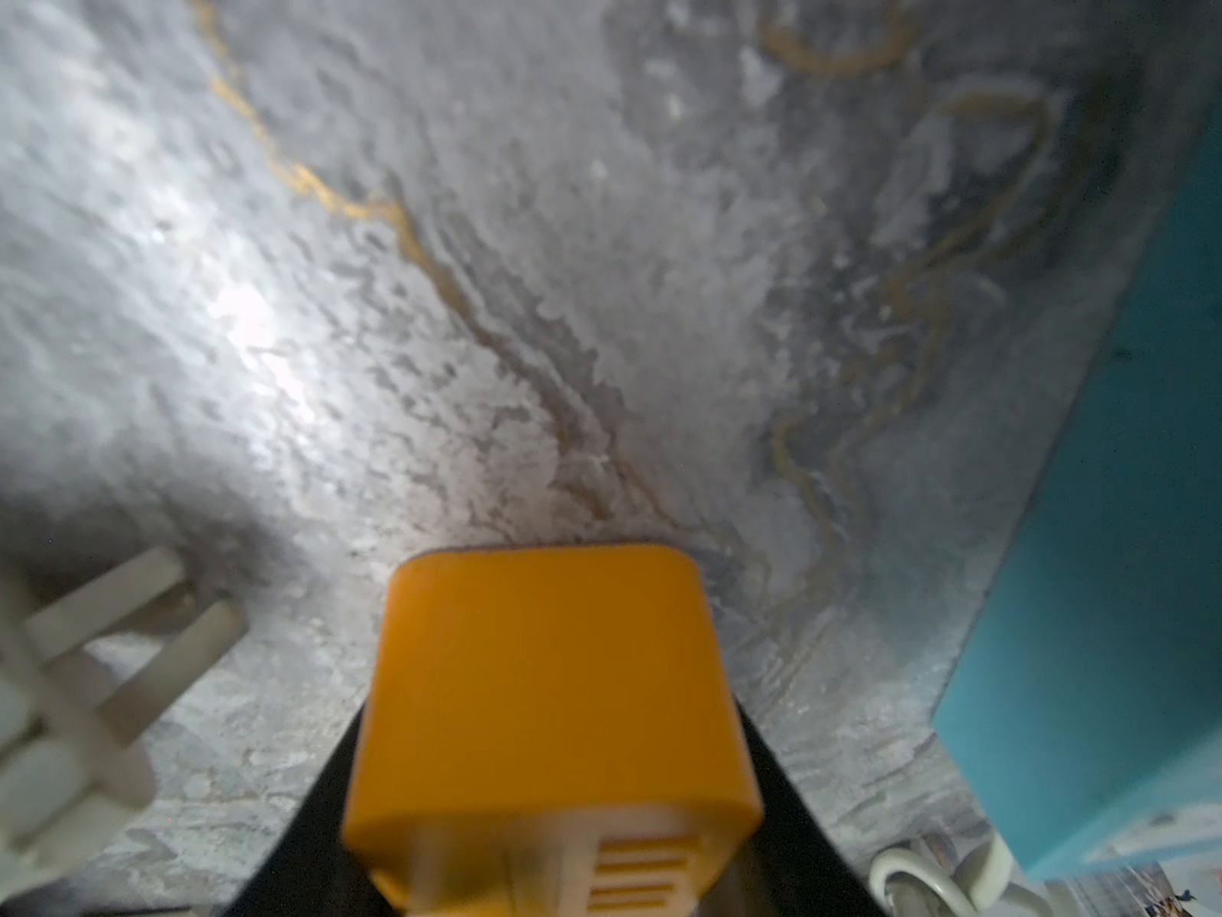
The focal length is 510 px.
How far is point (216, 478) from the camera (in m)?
0.065
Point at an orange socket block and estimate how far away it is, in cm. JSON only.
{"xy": [483, 804], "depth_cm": 5.4}
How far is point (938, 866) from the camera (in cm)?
20.9
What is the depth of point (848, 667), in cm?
11.3
